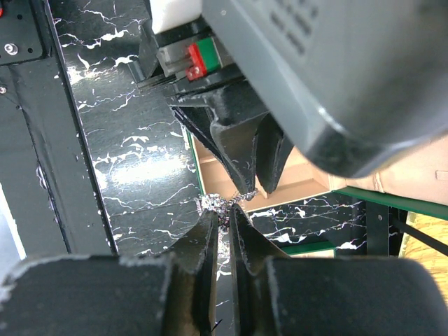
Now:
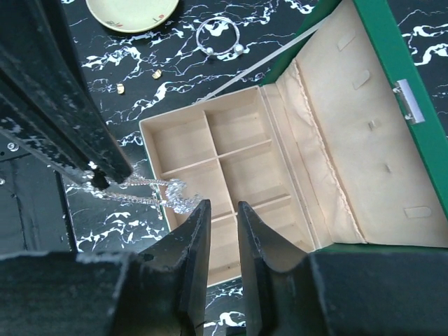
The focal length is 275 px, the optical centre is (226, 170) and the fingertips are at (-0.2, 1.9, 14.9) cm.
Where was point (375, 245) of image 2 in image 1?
[393, 195]
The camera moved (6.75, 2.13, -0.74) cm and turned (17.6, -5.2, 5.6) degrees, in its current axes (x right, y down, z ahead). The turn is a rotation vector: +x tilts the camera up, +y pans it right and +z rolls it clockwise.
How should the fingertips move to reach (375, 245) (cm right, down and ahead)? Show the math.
Match in image 1: (393, 195)
Lens distortion: small
Corrected for the turn = (393, 195) rotated by (-17.6, 5.2, -5.6) degrees = (450, 269)
Disparity in x = 450 − 375 = 75 px
Pixels from centre = 450 − 226 = 224 px
Depth = (focal length × move right − pixels from centre × move ahead) ÷ disparity = (275 × 6.75 − 224 × (-0.74)) ÷ 75 = (1856.25 − (-165.76)) ÷ 75 = 2022.01 ÷ 75 = 27.0 cm
Right of the camera = (x − centre x) × depth ÷ focal length = (375 − 226) × 27.0 ÷ 275 = 14.6 cm
Down from the camera = (y − centre y) × depth ÷ focal length = (245 − 170) × 27.0 ÷ 275 = 7.4 cm
From the fingertips = (right, down, depth) − fingertips = (14.6, 7.4, 27.0) − (-0.2, 1.9, 14.9) = (14.8, 5.5, 12.1) cm
If I closed now, would that point be between the fingertips? no
